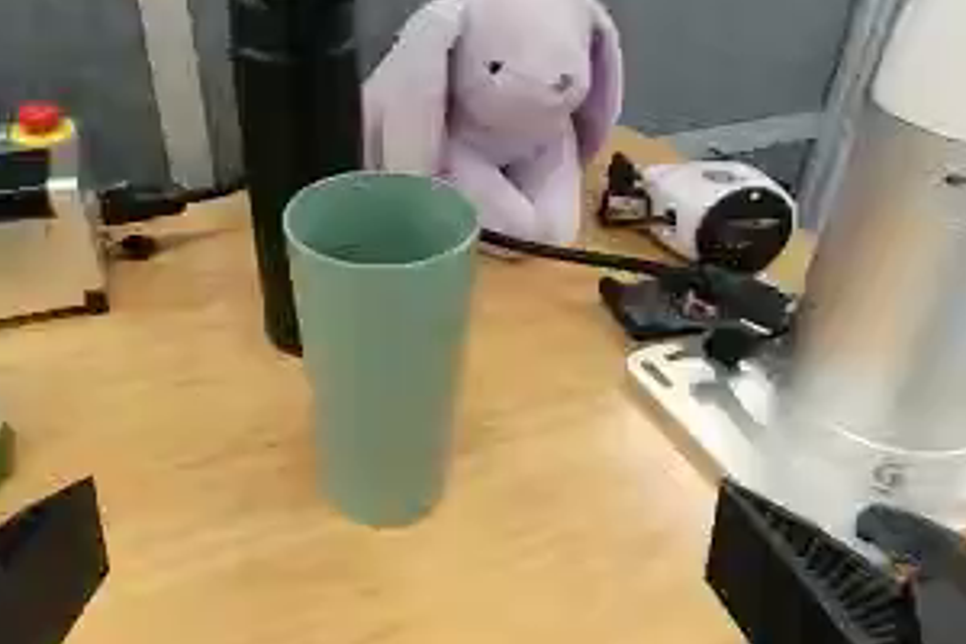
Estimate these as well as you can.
Suppose a radar at the camera lens pinged once. Would the echo off the black flask at x=291, y=1 arrive after the echo off the plush rabbit at x=497, y=85?
Options: no | yes
no
Taking the top-left corner as the origin, which would have the minimum y pixel coordinate, the pale green cup at x=375, y=243 or the plush rabbit at x=497, y=85?
Options: the plush rabbit | the pale green cup
the plush rabbit
If one sentence says the black flask at x=291, y=1 is not left of centre and another says the black flask at x=291, y=1 is not right of centre, which sentence is wrong, the first or the second?
Options: the first | the second
the first
If a detector's box slid from the black flask at x=291, y=1 onto the plush rabbit at x=497, y=85 by mistake, did it slide left or right?
Options: right | left
right
